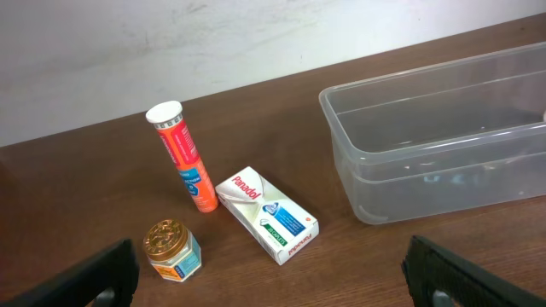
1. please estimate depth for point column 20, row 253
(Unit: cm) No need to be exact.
Estimated at 33 cm.
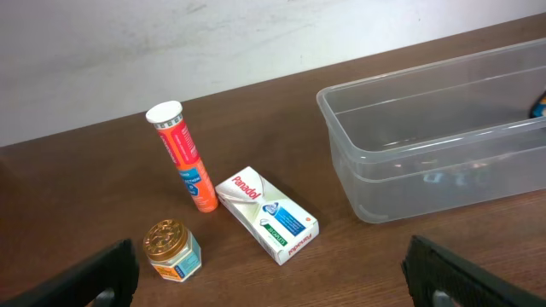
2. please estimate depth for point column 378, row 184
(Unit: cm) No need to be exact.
Estimated at 23 cm.
